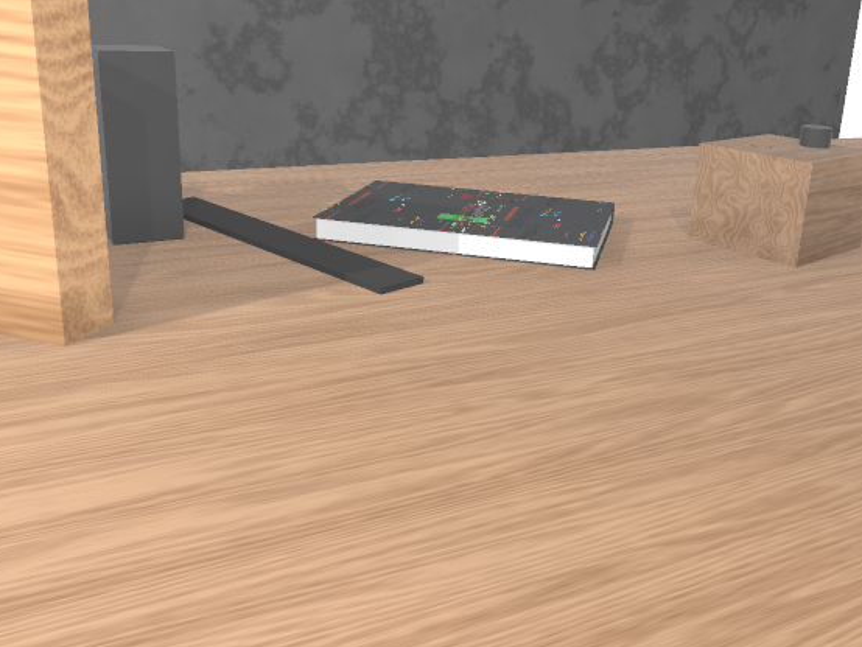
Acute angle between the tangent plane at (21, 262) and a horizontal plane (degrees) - 90 deg
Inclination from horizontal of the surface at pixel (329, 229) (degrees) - 89 deg
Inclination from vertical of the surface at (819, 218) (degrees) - 0 deg
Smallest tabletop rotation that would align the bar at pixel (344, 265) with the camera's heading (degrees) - 44 deg
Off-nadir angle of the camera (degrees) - 69 deg
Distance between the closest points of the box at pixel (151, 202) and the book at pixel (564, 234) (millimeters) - 81 millimeters
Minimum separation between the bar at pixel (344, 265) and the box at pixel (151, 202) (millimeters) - 13 millimeters
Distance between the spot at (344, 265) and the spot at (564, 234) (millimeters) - 142 millimeters
